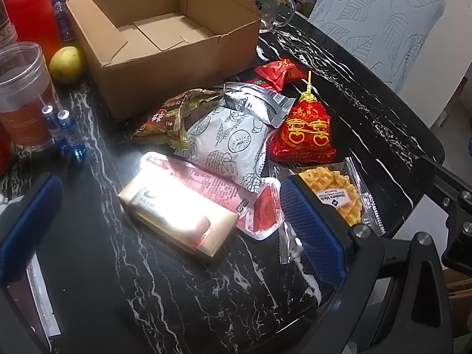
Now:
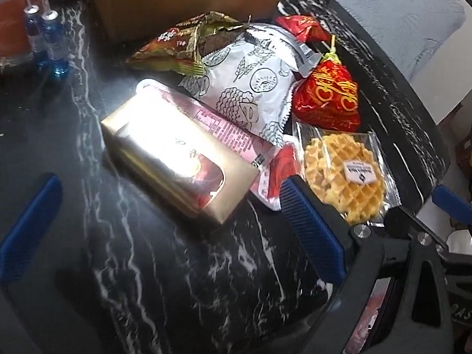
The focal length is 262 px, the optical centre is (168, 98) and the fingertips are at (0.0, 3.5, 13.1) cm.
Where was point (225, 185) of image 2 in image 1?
[212, 231]
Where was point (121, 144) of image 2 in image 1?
[135, 209]
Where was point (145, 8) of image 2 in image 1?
[139, 89]
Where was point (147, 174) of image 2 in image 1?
[157, 228]
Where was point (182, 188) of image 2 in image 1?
[182, 235]
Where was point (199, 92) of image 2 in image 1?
[191, 156]
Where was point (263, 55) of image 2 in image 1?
[238, 118]
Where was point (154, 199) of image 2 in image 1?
[165, 243]
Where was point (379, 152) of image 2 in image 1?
[356, 173]
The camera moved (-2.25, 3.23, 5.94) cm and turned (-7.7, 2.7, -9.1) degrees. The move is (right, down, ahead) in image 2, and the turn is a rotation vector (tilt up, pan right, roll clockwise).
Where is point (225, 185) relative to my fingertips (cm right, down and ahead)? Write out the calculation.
In image 1: (212, 231)
Lens distortion: noticeable, but triangulation still works here
With the camera's turn undone = (212, 231) rotated by (7.7, -2.7, 9.1) degrees = (180, 193)
Shift in x = 180 - 225 = -45 px
Pixels from centre = 180 - 168 = 12 px
Depth = (focal length * move right - pixels from centre * move ahead) / shift = (262 * (-2.25) - 12 * 5.94) / (-45) = (-589.5 - 71.28) / (-45) = -660.78 / (-45) = 14.7 cm
Right of the camera ≈ 3.4 cm
Down from the camera ≈ 5.2 cm
Offset = (right, down, depth) - fingertips = (3.4, 5.2, 14.7) - (0.0, 3.5, 13.1) = (3.4, 1.7, 1.6) cm
Would closing now pinch that exact spot? no
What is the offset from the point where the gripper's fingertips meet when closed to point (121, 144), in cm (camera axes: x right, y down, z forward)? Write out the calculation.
In image 1: (135, 209)
Lens distortion: too large to triangulate
Estimated depth ≈ 16.4 cm
Right of the camera = (x - centre x) * depth / focal length = (121 - 168) * 16.4 / 262 = -2.9 cm
Down from the camera = (y - centre y) * depth / focal length = (144 - 98) * 16.4 / 262 = 2.9 cm
Offset = (right, down, depth) - fingertips = (-2.9, 2.9, 16.4) - (0.0, 3.5, 13.1) = (-2.9, -0.6, 3.3) cm
Would closing now pinch that exact spot? no
